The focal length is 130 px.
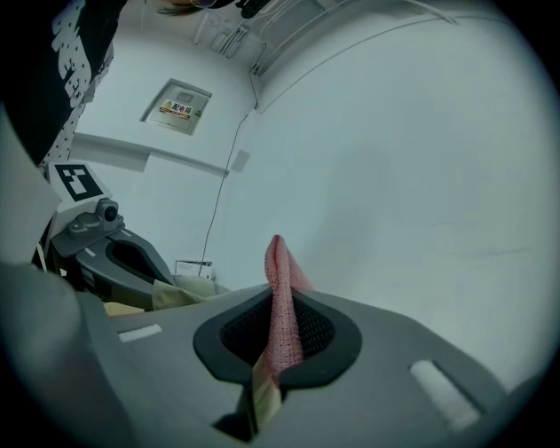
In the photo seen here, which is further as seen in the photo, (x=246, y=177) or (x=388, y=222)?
(x=246, y=177)

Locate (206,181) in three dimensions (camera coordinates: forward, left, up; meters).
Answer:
(1.001, 0.612, 0.353)

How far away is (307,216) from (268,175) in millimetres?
402

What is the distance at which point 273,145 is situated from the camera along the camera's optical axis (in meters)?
0.783

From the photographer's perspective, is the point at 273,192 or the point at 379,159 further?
the point at 273,192

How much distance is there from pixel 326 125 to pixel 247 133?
852mm

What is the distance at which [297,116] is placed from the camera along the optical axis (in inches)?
25.71

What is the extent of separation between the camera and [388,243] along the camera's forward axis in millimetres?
294

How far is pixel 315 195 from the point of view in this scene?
1.648 feet

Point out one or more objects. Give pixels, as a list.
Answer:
- cloth (277, 265)

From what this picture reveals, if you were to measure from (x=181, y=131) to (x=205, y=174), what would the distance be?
0.431 meters

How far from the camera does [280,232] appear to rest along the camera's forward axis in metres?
0.618

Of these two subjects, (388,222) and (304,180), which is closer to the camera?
(388,222)

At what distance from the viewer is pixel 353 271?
35.3 centimetres

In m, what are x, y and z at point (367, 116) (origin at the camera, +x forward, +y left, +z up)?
(0.354, -0.321, 0.390)

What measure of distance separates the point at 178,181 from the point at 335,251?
3.756 ft

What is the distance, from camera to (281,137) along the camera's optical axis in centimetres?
73.2

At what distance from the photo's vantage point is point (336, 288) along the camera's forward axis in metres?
0.382
